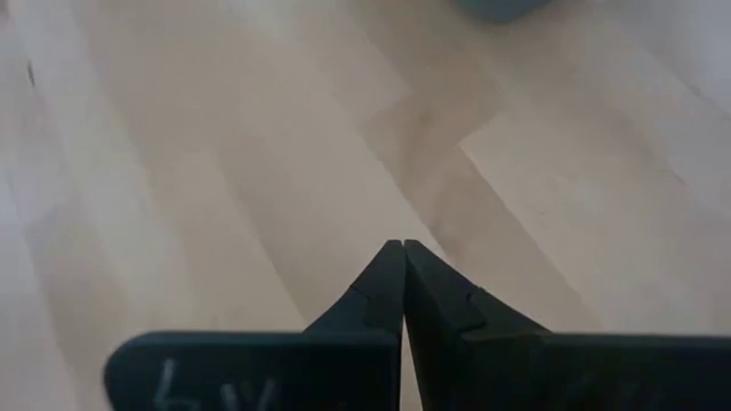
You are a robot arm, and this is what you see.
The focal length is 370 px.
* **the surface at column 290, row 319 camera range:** 0.217 metres
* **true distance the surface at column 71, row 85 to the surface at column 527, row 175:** 0.344 metres
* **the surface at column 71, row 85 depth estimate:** 0.288 metres
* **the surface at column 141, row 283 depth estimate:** 0.234 metres
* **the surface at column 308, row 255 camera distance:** 0.227 metres
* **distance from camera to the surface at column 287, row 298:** 0.221 metres
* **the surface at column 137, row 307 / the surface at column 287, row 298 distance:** 0.096 metres
